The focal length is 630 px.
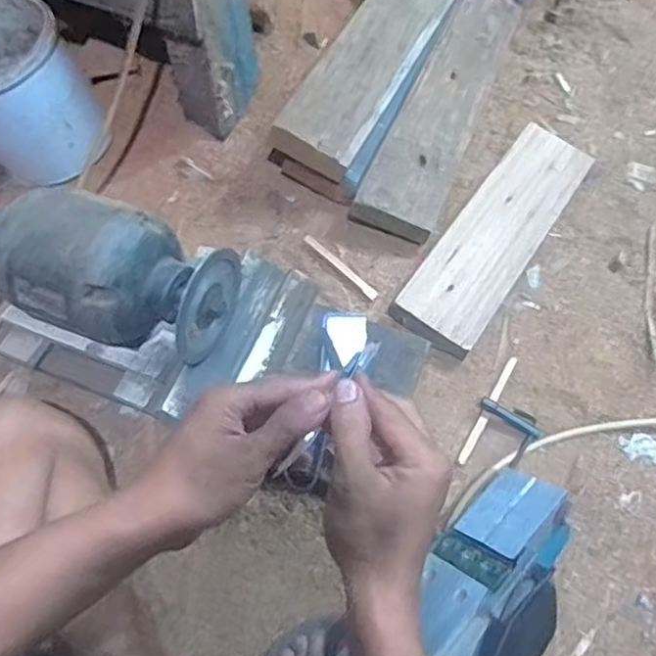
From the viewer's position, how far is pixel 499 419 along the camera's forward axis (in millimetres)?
741

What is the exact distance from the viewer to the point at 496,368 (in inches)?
30.60

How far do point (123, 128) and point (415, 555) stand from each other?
80.9cm

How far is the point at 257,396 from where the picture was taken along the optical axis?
0.412 meters

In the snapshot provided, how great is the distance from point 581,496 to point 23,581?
1.833ft

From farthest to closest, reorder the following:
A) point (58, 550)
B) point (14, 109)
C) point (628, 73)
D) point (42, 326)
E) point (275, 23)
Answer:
point (628, 73) > point (275, 23) > point (14, 109) > point (42, 326) > point (58, 550)

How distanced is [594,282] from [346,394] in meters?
0.558

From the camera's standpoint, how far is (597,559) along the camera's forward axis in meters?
0.669

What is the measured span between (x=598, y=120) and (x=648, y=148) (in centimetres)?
8.9

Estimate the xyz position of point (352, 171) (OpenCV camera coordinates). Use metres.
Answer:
(0.035, -0.219, 0.874)

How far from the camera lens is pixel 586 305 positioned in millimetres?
808

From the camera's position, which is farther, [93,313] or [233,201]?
[233,201]

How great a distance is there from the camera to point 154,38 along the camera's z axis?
35.34 inches

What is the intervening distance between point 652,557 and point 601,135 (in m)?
0.622

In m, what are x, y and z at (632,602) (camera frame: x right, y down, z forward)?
(0.309, 0.278, 0.649)

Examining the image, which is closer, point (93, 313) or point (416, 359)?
point (93, 313)

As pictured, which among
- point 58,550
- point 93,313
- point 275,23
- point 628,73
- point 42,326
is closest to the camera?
point 58,550

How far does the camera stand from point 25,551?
1.191ft

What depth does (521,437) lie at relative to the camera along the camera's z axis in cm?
73.2

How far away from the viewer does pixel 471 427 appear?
0.737 metres

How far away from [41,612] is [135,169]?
718mm

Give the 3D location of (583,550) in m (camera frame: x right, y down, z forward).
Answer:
(0.268, 0.233, 0.671)
